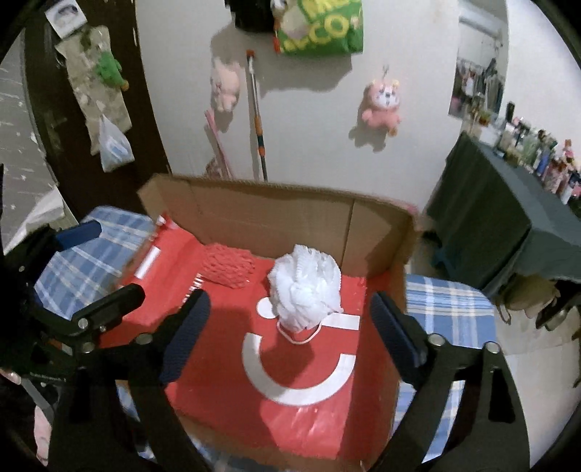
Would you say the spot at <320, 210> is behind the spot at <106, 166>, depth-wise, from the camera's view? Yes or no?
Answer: no
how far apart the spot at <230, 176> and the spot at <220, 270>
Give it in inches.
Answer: 47.7
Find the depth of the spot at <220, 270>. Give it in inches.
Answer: 11.1
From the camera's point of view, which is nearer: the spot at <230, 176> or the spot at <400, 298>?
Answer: spot at <400, 298>
